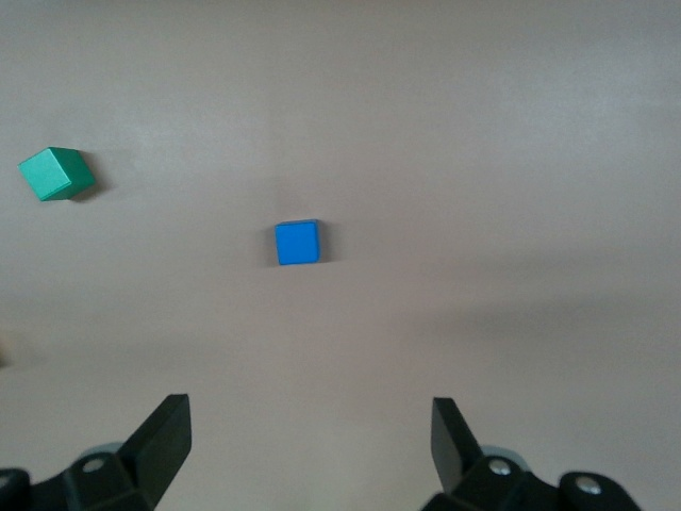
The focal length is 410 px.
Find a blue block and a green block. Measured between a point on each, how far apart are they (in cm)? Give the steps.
Blue block: at (296, 236), depth ≈ 49.8 cm
Green block: at (57, 175), depth ≈ 48.4 cm
Difference across the image ≈ 29.1 cm
Depth difference = 49.8 − 48.4 = 1.4 cm
Straight-line distance = √(difference across the image² + depth difference²) = √(29.1² + 1.4²) = 29.1 cm
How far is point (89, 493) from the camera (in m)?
0.10
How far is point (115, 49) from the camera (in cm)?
51.1
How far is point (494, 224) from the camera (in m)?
0.54
